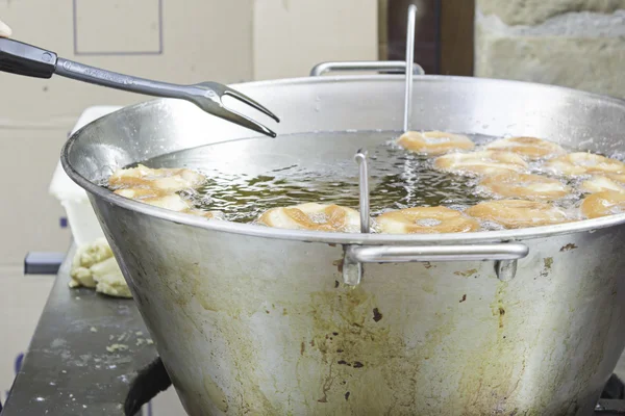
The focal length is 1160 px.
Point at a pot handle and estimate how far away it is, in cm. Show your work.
Location: (432, 254)
Opposite edges: (343, 260), (528, 252)
Span in the image = √((528 - 343)² + (260 - 252)²) = 185 px
Real span ≈ 14.8 cm
Distance = focal length × real span / span in the image = 1160 × 14.8 / 185 = 92.8 cm
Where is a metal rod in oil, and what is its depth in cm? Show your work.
Location: (364, 190)
Opposite edges: (361, 149), (366, 232)
Span in the image = √((366 - 361)² + (232 - 149)²) = 83 px
Real span ≈ 7.1 cm
Distance = focal length × real span / span in the image = 1160 × 7.1 / 83 = 99.2 cm
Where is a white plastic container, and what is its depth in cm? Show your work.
Location: (76, 193)
Opposite edges: (75, 242), (86, 108)
Span in the image = √((86 - 75)² + (242 - 108)²) = 134 px
Real span ≈ 18.8 cm
Distance = focal length × real span / span in the image = 1160 × 18.8 / 134 = 162.7 cm
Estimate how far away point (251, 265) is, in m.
1.00
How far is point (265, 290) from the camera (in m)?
1.01
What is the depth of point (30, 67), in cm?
120.2
